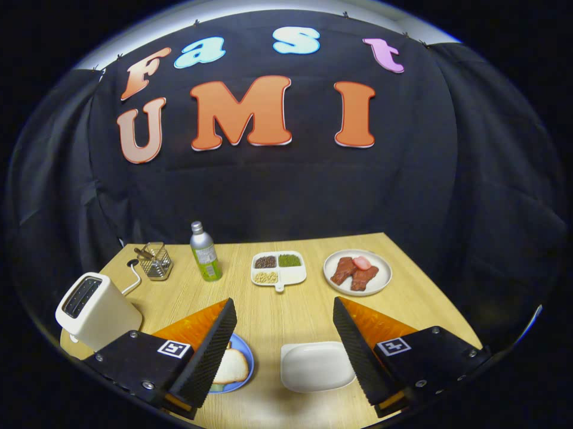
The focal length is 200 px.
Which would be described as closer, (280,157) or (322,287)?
(322,287)

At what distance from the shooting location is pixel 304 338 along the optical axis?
1.077 ft

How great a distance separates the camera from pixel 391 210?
0.76 m

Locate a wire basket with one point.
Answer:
[156, 261]

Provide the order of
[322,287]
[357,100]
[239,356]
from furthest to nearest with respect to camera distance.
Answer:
1. [357,100]
2. [322,287]
3. [239,356]

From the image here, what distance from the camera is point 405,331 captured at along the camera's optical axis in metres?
0.08

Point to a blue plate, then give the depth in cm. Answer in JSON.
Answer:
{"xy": [249, 357], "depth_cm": 25.9}

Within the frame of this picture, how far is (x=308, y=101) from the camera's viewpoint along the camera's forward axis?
0.57 meters

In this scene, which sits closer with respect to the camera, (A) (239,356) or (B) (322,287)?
(A) (239,356)

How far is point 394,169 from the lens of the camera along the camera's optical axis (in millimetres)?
685

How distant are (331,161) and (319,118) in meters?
0.18

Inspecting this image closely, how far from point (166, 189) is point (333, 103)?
76.6 cm

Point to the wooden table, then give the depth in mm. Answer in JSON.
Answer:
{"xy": [280, 310], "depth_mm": 416}

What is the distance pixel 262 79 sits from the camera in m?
0.52

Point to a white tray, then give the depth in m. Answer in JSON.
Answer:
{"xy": [316, 364], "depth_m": 0.253}

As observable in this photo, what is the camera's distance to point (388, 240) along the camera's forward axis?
71.4cm

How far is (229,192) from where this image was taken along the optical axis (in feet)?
2.37

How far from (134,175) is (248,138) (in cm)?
58.1

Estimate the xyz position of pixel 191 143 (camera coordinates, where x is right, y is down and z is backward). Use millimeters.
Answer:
(-354, -311, -627)

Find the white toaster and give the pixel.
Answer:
(95, 311)

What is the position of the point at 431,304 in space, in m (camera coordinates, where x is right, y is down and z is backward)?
(0.391, 0.270, -0.361)

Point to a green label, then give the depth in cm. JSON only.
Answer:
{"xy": [205, 253], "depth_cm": 47.1}

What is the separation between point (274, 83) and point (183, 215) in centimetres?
70.8
